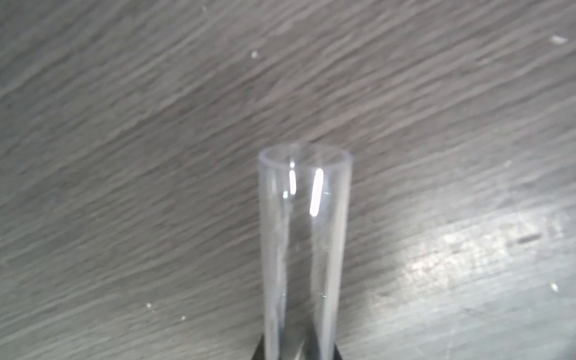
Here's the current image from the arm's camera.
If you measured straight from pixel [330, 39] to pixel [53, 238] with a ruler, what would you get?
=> Approximately 10.5 cm.
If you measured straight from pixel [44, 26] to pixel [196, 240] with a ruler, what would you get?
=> Approximately 6.7 cm.
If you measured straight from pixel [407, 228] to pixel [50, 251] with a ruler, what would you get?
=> Approximately 11.8 cm.
